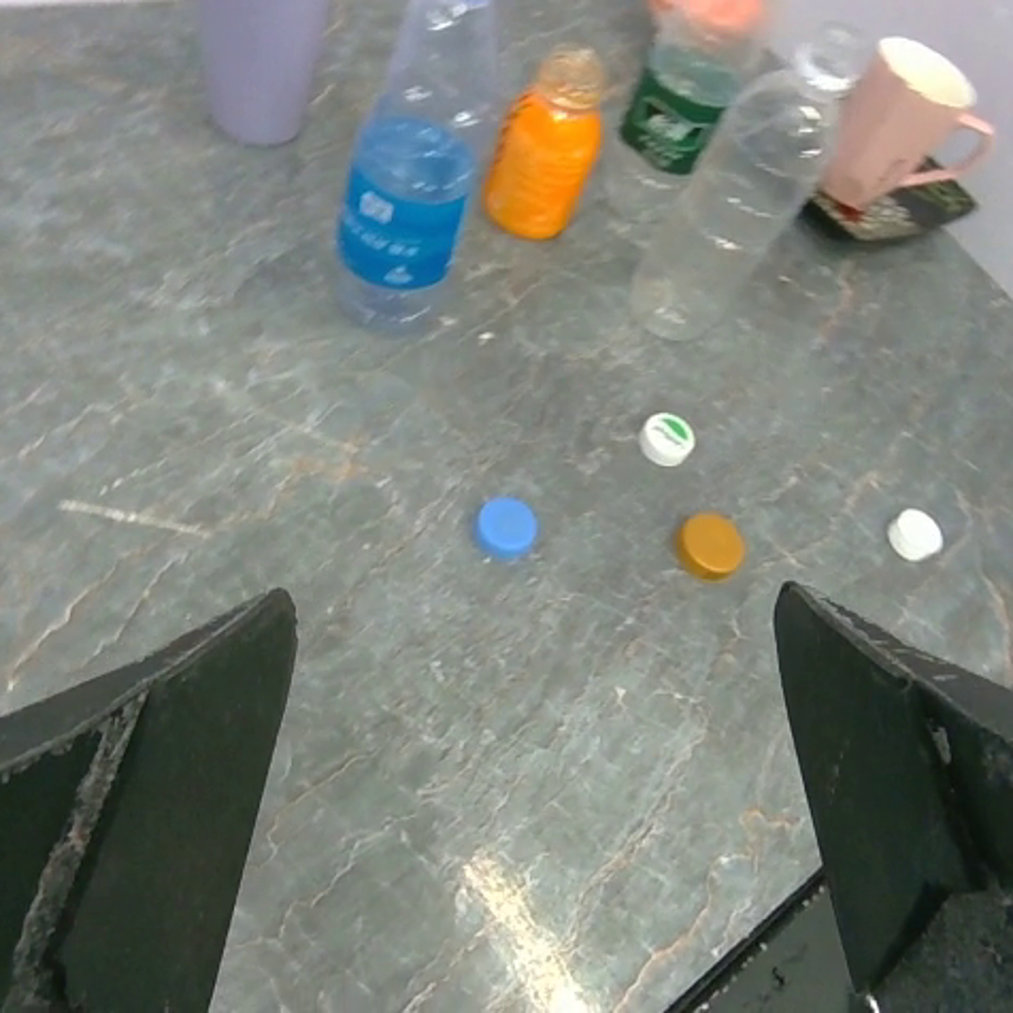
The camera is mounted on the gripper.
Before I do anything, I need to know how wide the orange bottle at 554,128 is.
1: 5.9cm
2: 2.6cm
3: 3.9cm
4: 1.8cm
1
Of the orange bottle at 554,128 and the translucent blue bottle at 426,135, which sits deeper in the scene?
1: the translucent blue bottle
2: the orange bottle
2
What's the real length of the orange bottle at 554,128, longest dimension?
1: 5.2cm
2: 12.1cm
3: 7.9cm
2
